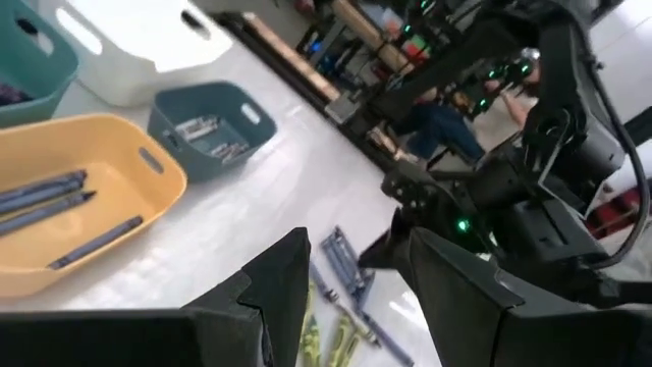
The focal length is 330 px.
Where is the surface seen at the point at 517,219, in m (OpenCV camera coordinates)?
(0.167, 0.029, 0.292)

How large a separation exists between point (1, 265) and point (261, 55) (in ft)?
1.984

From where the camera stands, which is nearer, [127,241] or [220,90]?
[127,241]

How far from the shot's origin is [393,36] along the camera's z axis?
207.1 centimetres

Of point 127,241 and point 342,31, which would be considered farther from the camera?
point 342,31

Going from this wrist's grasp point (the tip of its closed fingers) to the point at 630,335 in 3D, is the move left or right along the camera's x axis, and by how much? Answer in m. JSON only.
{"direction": "right", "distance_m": 0.023}

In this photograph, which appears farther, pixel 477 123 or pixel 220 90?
pixel 477 123

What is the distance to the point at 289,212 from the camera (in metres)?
0.469

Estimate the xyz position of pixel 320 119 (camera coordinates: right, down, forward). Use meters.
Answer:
(-0.019, -0.147, 0.728)

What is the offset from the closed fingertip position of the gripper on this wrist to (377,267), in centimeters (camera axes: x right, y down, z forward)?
(4.9, 8.0, 29.4)

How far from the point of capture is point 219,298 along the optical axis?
0.062 m

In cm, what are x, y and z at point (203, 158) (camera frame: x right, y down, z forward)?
(-13.4, -3.0, 35.1)

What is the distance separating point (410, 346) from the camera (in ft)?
1.467

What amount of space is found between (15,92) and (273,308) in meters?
0.392

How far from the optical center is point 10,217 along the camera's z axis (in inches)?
9.81

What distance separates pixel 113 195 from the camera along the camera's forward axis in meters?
0.313

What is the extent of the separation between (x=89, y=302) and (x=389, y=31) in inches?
88.26

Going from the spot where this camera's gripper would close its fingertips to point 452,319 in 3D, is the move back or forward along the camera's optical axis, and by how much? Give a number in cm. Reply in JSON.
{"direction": "back", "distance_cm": 3.3}

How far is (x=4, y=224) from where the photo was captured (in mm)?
241

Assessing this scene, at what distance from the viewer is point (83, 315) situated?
3.6cm

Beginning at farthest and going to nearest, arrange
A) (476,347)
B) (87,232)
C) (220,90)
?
(220,90), (87,232), (476,347)

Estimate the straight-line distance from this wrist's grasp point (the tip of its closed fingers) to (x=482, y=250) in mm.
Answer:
247

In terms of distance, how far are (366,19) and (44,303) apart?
2125mm

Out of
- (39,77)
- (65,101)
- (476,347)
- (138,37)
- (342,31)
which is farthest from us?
(342,31)

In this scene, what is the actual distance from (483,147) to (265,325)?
2.962 metres

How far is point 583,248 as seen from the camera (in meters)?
0.260

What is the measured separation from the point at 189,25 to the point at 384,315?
512 mm
